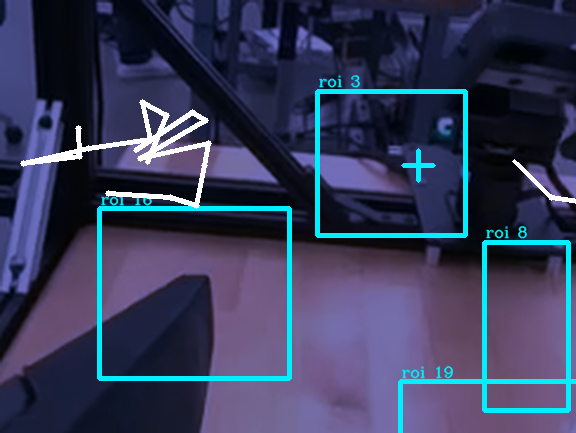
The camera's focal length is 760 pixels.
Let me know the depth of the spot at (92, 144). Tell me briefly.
Approximately 636mm.

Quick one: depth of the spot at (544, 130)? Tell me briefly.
599mm from the camera.

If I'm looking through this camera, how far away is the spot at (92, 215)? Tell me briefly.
It's 656mm away.

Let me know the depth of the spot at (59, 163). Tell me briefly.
Estimated at 620mm.

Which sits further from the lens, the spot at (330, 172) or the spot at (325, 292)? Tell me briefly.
The spot at (330, 172) is deeper.

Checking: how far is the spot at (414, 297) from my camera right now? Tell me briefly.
593mm from the camera.

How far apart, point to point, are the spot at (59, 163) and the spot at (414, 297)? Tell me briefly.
299mm or so.

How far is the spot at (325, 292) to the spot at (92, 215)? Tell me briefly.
212mm or so.

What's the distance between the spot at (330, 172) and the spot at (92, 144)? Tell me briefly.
About 241mm, straight-line.

